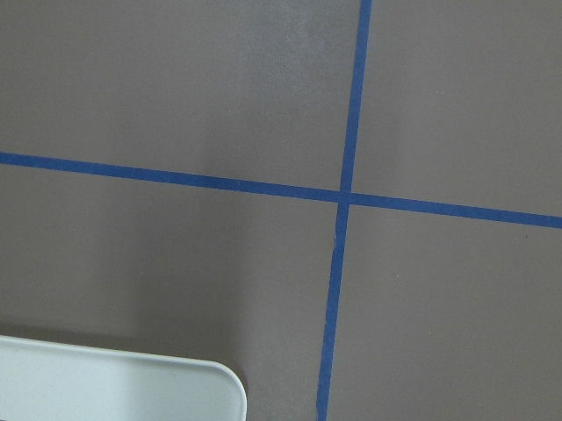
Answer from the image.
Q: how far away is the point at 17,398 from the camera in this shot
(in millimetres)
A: 338
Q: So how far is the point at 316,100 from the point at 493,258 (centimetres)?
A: 21.1
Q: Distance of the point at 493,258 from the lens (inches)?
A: 14.1
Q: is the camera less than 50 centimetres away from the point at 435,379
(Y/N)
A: Y
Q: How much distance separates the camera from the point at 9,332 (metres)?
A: 0.344
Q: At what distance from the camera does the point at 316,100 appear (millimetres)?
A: 361
